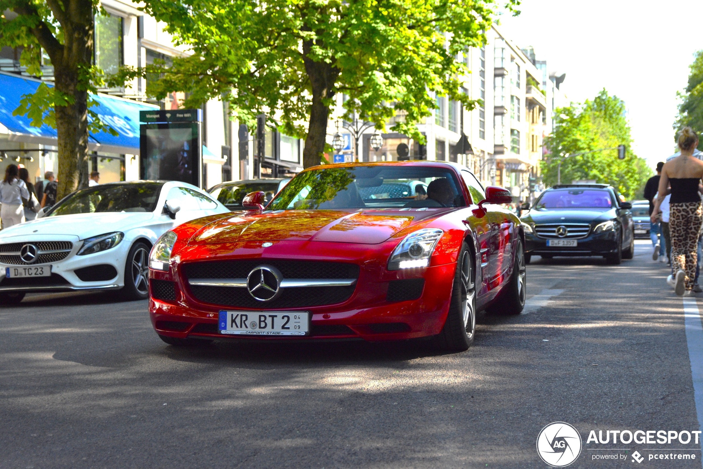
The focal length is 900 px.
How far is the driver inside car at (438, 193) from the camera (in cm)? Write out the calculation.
Endpoints: (445, 177), (445, 206)
Physical size: about 22.1 cm
Apparent size = 206 - 177 = 29 px
Distance from the camera = focal length * physical size / apparent size = 900 * 22.1 / 29 = 685.9 cm
